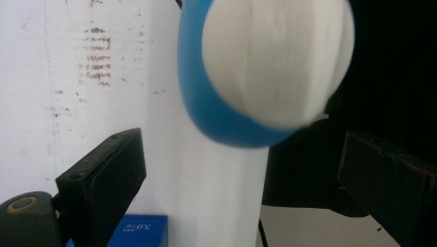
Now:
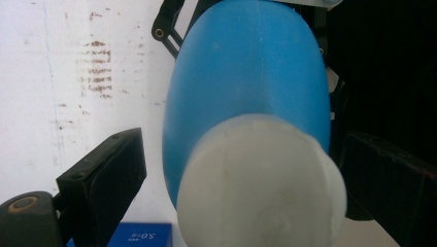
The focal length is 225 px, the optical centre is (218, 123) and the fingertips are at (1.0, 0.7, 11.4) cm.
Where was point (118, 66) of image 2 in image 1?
[117, 53]
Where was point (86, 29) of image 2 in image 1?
[86, 15]
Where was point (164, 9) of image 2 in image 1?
out of view
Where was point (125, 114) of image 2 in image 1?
[123, 103]
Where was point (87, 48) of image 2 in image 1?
[86, 35]
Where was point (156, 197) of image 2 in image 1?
[152, 188]
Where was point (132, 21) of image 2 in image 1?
[133, 8]
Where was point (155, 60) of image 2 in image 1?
[155, 48]
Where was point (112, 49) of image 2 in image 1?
[112, 37]
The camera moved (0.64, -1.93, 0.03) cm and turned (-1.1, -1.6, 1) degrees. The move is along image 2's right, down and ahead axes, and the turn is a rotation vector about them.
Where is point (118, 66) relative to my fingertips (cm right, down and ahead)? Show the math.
Same point in image 1: (117, 53)
Lens distortion: small
Corrected for the turn = (117, 53) rotated by (1.1, 1.6, -1) degrees = (123, 51)
Shift in y = 51 − 66 = -15 px
Pixels from centre = 51 − 123 = -72 px
Depth = (focal length × move down − pixels from centre × move ahead) / shift = (225 × (-1.93) − (-72) × 0.03) / (-15) = (-434.25 − (-2.16)) / (-15) = -432.09 / (-15) = 28.8 cm
Right of the camera ≈ -13.0 cm
Down from the camera ≈ -7.4 cm
Offset = (right, down, depth) − fingertips = (-13.0, -7.4, 28.8) − (1.0, 0.7, 11.4) = (-14.0, -8.1, 17.4) cm
Would the fingertips close on that exact spot? no
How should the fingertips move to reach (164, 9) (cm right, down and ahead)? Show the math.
Same point in image 1: out of view, so can't triangulate
Estimated depth ≈ 16.5 cm
Right of the camera = (x − centre x) × depth / focal length = (164 − 218) × 16.5 / 225 = -4.0 cm
Down from the camera = (y − centre y) × depth / focal length = (9 − 123) × 16.5 / 225 = -8.4 cm
Offset = (right, down, depth) − fingertips = (-4.0, -8.4, 16.5) − (1.0, 0.7, 11.4) = (-5.0, -9.1, 5.1) cm
Would the fingertips close on that exact spot? no
